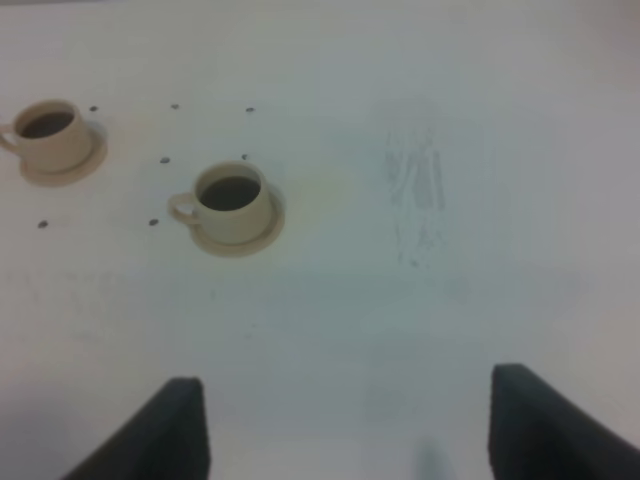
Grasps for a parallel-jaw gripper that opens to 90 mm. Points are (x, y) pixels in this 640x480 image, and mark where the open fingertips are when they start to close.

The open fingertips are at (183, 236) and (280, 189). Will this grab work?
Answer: Yes

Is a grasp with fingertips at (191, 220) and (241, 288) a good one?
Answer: No

